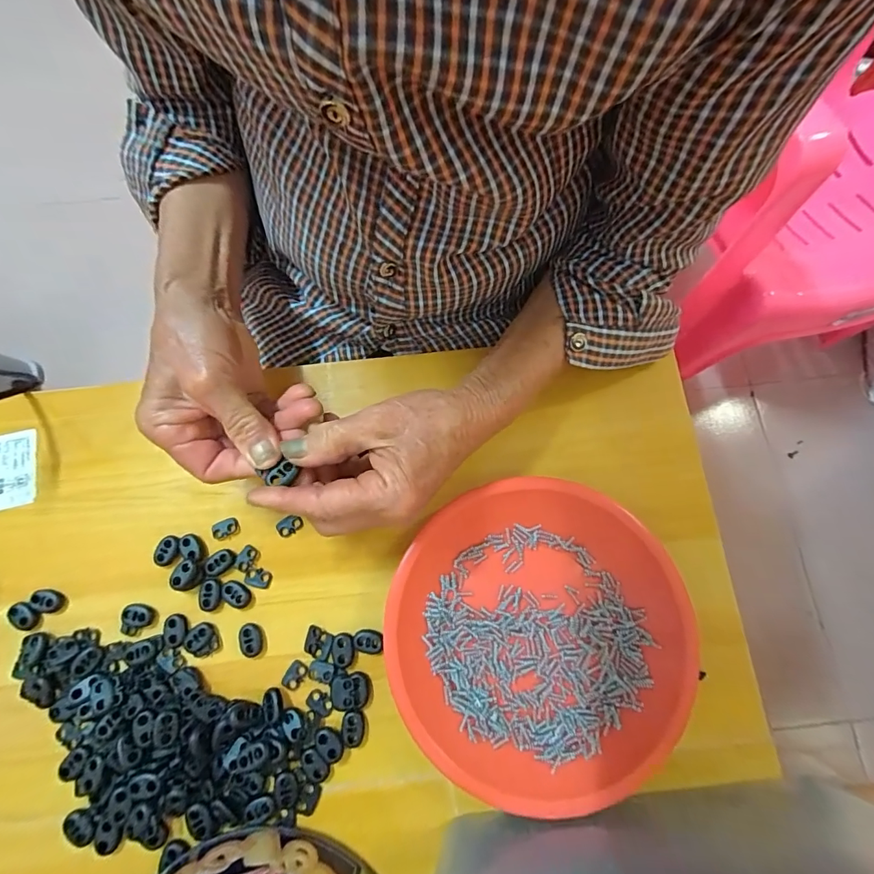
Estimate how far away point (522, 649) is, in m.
0.276
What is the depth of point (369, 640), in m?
0.297
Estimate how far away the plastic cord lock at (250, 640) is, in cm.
30.2
